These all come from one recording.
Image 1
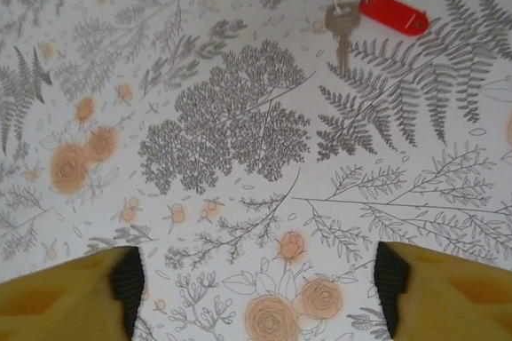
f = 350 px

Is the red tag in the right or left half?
right
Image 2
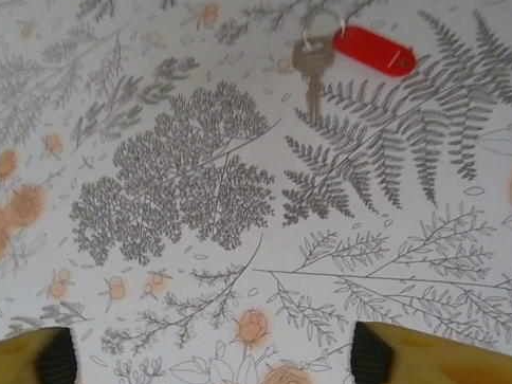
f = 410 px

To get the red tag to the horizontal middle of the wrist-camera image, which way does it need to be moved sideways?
left
